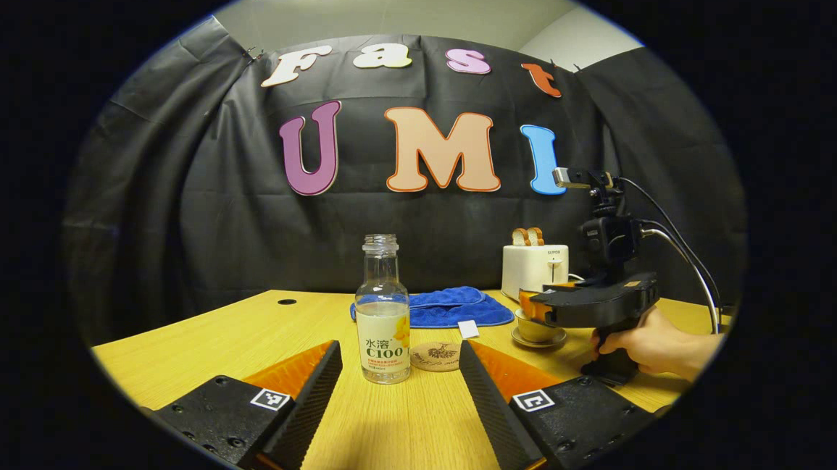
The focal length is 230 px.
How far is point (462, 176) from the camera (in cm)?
62.0
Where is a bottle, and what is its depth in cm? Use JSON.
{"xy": [382, 296], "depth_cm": 21.9}
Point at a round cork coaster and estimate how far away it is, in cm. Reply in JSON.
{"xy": [433, 356], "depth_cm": 28.9}
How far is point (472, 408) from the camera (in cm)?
16.6
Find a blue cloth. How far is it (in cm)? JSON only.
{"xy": [443, 307], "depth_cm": 48.1}
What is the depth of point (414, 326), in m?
0.409
